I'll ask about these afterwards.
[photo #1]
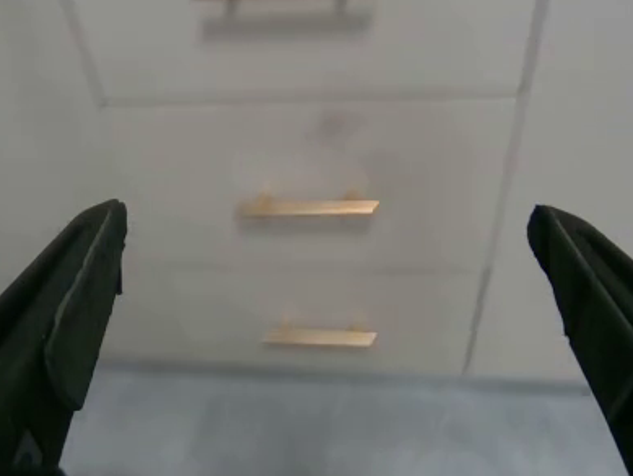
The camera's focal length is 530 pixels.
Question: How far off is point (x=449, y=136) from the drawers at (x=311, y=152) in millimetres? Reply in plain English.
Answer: Straight line: 138 mm.

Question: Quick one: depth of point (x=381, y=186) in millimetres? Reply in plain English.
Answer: About 578 mm from the camera.

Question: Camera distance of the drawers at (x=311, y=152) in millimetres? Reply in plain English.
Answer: 552 mm from the camera.

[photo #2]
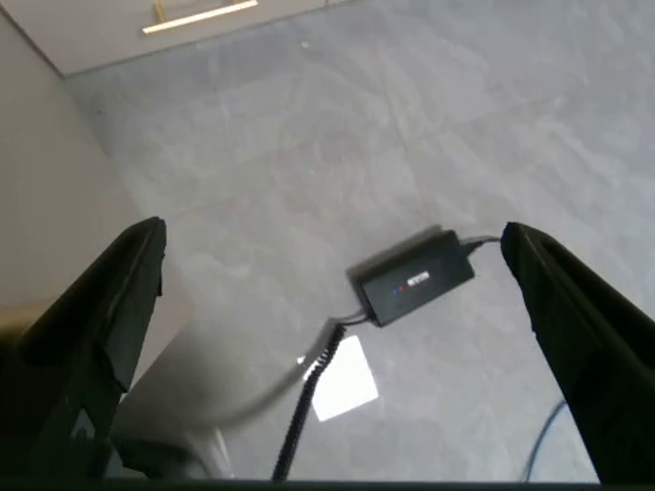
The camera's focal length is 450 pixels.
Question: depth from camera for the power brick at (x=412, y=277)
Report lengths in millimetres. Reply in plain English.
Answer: The power brick at (x=412, y=277) sits about 820 mm away.

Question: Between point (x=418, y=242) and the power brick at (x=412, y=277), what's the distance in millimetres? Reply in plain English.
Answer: 83 mm or so.

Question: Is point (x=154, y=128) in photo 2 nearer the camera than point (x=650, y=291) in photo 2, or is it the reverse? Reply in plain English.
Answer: I'd say point (x=154, y=128) in photo 2.

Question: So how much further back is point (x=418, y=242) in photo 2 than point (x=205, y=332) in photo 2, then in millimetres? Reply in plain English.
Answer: It's 123 mm deeper.

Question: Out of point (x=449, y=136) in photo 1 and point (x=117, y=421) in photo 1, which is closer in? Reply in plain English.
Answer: The nearer one is point (x=449, y=136) in photo 1.

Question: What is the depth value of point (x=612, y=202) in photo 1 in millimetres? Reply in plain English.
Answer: Roughly 576 mm.

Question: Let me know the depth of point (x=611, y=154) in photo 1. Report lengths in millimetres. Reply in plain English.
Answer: Its depth is about 534 mm.

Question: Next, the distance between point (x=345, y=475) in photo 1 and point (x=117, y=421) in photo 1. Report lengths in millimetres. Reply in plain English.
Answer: Around 354 mm.

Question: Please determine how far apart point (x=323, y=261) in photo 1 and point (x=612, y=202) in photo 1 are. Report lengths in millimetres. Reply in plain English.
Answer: Around 323 mm, point to point.

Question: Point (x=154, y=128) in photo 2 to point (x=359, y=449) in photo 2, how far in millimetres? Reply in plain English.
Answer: Roughly 675 mm in a straight line.

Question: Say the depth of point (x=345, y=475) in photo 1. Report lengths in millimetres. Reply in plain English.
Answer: Approximately 750 mm.

